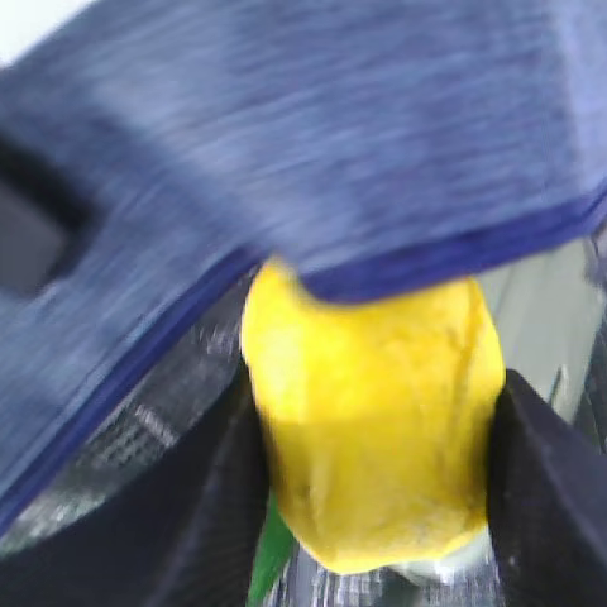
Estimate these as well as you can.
For a two-finger grasp, how wide is the lemon (m)? Answer in JSON.
=> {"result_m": 0.037}
